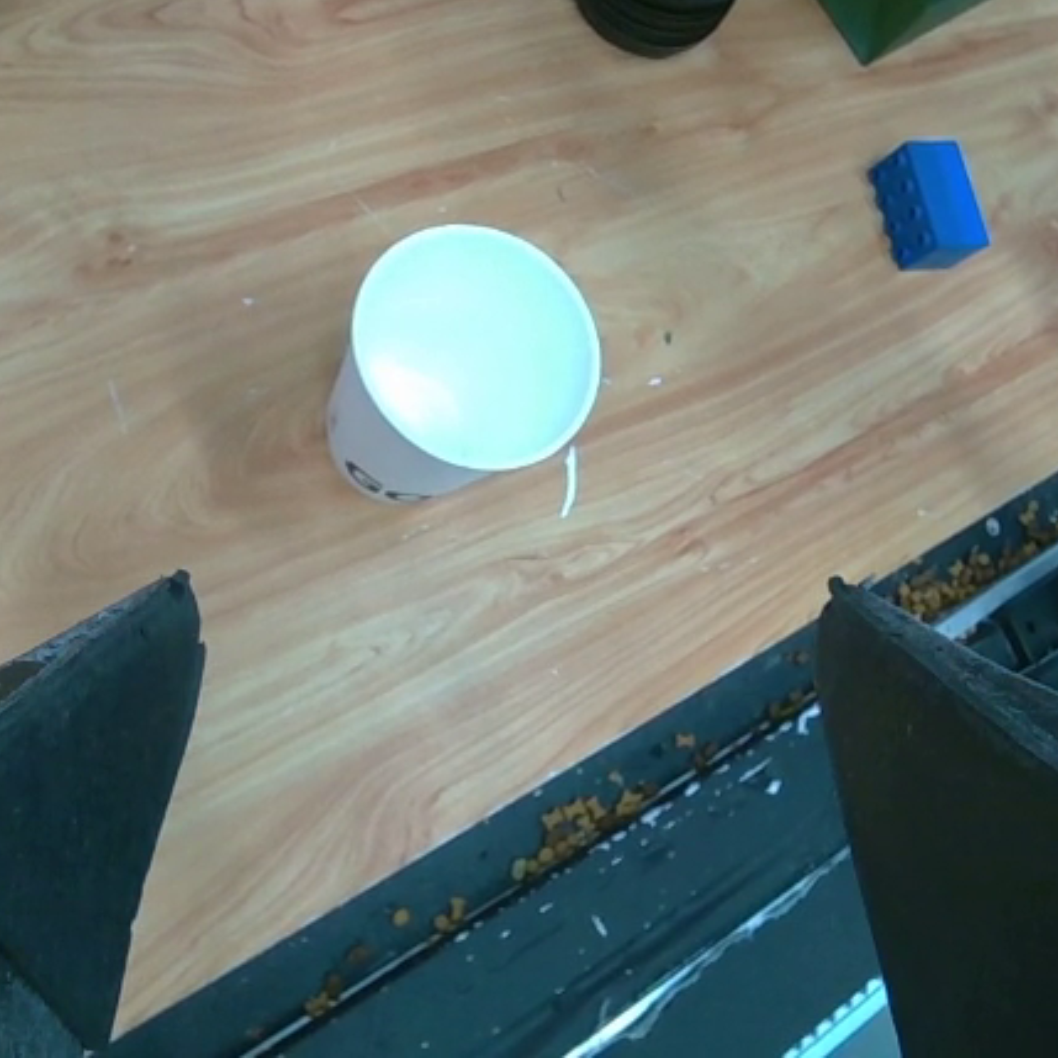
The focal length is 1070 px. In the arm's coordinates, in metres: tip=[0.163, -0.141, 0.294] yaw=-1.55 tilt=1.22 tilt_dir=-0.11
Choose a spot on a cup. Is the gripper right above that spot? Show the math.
Cup: pixel (464, 390)
Going straight down, the gripper lands at: (244, 729)
Offset right in the image ≈ 0.049 m
Offset up in the image ≈ 0.106 m
Image right, in the arm's axes = (cos(yaw), sin(yaw)) = (cos(-1.55), sin(-1.55)) = (0.021, -1.000)
Image up, in the arm's axes = (-sin(yaw), cos(yaw)) = (1.000, 0.021)
Move = offset right × image right + offset up × image up = 0.049 × (0.021, -1.000) + 0.106 × (1.000, 0.021) = (0.107, -0.047) m
Target = tip + move = (0.163, -0.141) + (0.107, -0.047) = (0.270, -0.188) m
Distance to move = √(0.107² + (-0.047)²) = 0.117 m
Lined up (within 0.02 m)? 0.117 ≥ 0.02, so no
